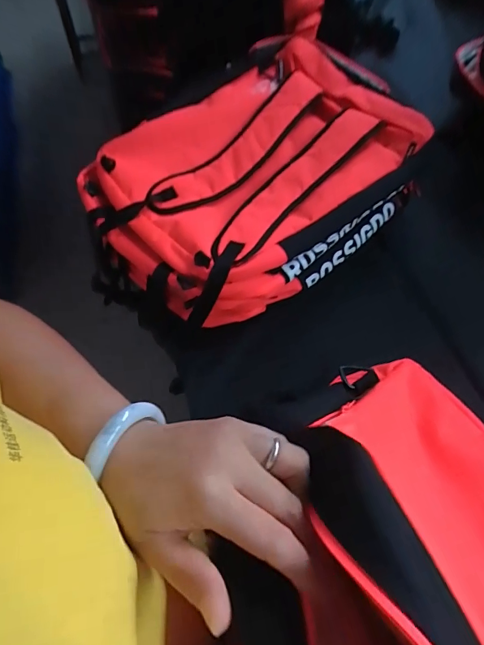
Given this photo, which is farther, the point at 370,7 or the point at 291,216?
the point at 370,7

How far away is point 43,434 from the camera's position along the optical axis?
245mm

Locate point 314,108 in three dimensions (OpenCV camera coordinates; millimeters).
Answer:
(128, -377, 720)

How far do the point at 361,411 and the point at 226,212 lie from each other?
1.307 ft

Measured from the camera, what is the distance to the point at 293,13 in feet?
2.965

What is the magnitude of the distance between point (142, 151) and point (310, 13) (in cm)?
59.4

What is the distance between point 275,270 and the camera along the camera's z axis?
0.598 m

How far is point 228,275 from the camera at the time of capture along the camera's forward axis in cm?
56.3

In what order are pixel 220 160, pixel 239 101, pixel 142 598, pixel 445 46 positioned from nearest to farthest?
pixel 142 598
pixel 220 160
pixel 239 101
pixel 445 46

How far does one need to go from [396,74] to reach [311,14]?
0.389 metres

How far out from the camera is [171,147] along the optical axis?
67.1 centimetres

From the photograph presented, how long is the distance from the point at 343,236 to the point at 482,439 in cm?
34.4

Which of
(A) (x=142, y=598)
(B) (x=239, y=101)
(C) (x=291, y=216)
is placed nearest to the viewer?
(A) (x=142, y=598)

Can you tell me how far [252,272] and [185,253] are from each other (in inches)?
4.01

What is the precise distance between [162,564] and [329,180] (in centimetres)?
59.3

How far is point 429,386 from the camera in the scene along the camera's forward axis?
52.4cm

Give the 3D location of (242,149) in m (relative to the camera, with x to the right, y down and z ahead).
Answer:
(0.001, -0.310, 0.731)

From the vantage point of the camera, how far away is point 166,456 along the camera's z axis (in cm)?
23.8

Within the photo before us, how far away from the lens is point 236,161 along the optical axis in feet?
2.435

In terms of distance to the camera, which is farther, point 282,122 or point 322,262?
point 282,122

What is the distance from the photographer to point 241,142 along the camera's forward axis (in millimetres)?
727

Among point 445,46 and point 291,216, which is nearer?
point 291,216

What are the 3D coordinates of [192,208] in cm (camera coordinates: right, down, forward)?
(-8.1, -18.7, 66.6)
